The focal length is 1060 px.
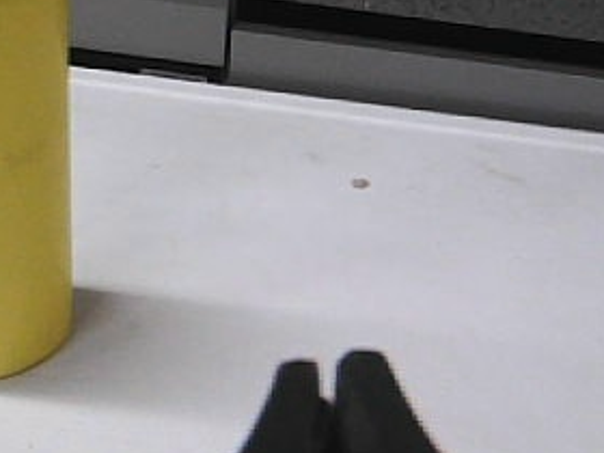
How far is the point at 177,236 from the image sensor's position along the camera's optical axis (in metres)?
0.460

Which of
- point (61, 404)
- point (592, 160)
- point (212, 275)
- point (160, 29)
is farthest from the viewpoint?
point (160, 29)

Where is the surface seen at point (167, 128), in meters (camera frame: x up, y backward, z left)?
(0.050, -0.541, 0.069)

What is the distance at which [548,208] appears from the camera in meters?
0.508

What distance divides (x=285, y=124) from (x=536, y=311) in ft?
0.603

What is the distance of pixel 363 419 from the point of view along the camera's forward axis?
0.098m

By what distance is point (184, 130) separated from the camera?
1.782 feet

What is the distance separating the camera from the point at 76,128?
20.98 inches

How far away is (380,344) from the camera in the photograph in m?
0.409

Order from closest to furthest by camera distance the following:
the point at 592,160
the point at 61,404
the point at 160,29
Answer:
1. the point at 61,404
2. the point at 592,160
3. the point at 160,29

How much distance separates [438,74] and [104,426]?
30.7cm

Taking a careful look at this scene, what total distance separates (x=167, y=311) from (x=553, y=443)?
0.150 m

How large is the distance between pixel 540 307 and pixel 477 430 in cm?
8.4

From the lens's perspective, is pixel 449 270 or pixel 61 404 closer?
pixel 61 404

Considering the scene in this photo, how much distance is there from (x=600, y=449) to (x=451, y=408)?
0.171 feet

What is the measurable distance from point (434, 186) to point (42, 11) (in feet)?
0.824

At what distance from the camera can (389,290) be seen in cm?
44.0

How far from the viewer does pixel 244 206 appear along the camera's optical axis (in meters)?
0.486

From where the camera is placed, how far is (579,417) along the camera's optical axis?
38.4 cm

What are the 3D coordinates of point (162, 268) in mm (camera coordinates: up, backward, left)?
(-17, -439, 57)

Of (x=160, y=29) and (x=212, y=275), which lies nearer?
(x=212, y=275)

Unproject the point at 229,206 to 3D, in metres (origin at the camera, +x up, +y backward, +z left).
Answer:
(0.009, -0.485, 0.033)
